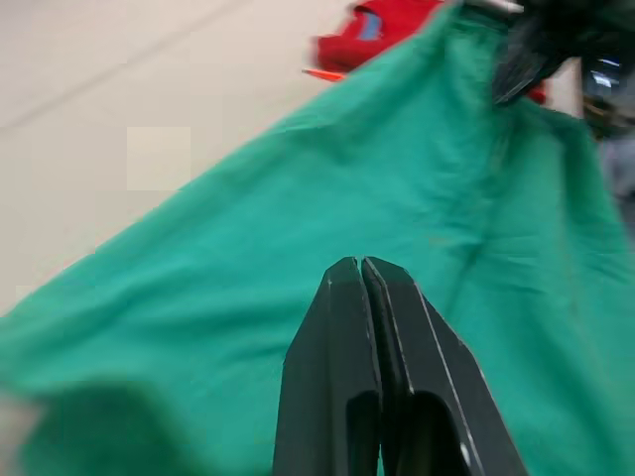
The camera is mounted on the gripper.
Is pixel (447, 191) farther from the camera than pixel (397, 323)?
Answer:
Yes.
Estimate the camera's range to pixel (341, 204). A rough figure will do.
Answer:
Around 20 cm.
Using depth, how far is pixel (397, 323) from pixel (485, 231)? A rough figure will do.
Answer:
Estimated: 15 cm.
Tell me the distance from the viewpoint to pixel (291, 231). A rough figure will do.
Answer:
I'd estimate 18 cm.
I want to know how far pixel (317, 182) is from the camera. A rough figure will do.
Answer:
Roughly 20 cm from the viewpoint.
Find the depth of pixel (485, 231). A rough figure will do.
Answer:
I'd estimate 20 cm.
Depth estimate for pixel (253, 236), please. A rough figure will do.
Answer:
It's 18 cm away.
